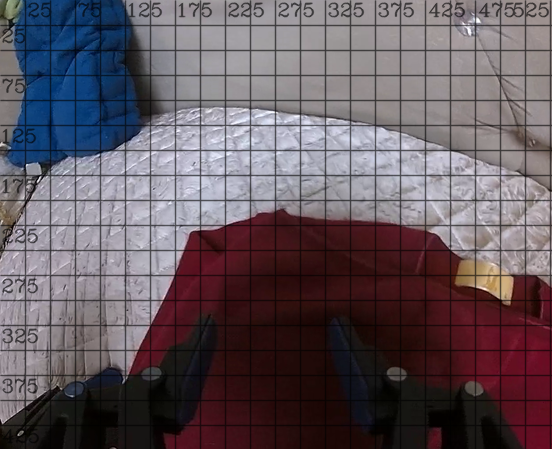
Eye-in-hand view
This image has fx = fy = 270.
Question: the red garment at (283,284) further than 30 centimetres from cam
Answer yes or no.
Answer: no

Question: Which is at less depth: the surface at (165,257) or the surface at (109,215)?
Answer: the surface at (165,257)

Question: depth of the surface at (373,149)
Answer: ~24.3 centimetres

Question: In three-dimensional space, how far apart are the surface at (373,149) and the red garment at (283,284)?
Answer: ~17.0 centimetres

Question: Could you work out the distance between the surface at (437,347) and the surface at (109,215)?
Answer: ~32.9 centimetres

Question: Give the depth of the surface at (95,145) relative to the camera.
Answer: ~36.5 centimetres

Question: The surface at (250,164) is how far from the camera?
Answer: ~26.3 centimetres

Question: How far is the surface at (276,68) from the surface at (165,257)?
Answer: ~24.2 centimetres

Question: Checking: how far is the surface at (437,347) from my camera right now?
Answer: ~10.9 centimetres

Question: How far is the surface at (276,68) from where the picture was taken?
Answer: ~28.6 centimetres

